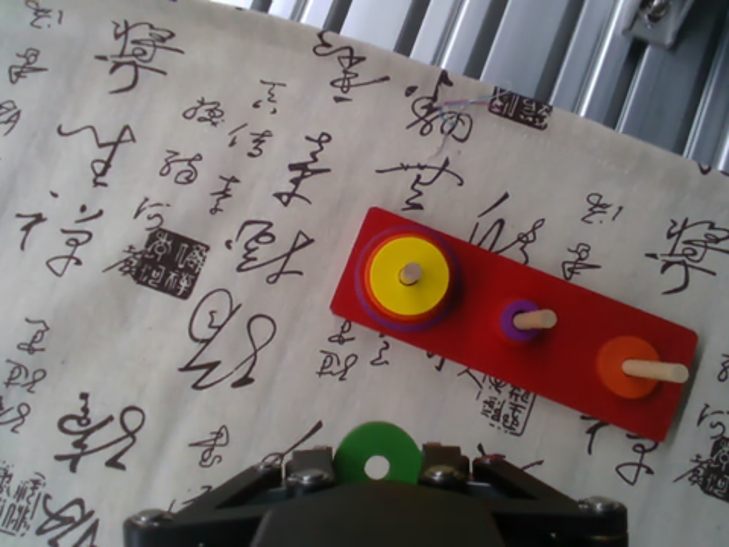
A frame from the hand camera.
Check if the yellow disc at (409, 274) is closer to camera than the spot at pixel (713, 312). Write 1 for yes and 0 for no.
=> 1
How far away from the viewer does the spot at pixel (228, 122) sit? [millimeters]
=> I'd estimate 360 millimeters.
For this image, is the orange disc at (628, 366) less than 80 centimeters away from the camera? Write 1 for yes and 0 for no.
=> 1
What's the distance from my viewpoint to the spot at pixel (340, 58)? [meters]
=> 0.344 meters or so.
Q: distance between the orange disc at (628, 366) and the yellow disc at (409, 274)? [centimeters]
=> My estimate is 11.7 centimeters.
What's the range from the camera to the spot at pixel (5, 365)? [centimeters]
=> Roughly 34.5 centimeters from the viewpoint.
